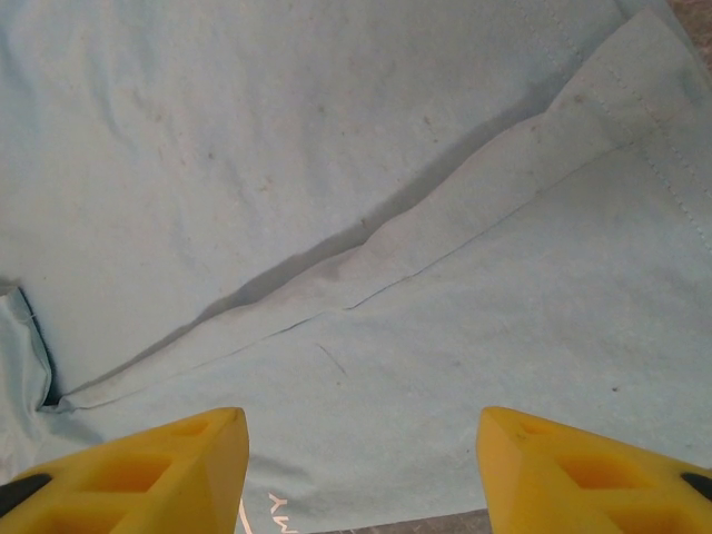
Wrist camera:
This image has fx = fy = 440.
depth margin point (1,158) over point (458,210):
12.6cm.
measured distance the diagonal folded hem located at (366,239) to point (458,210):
4.0cm.
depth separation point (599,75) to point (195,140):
7.7cm.
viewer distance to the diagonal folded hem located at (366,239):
17.8cm.
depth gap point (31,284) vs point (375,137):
14.4cm.
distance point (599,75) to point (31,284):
36.3cm.
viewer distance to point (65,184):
26.0cm.
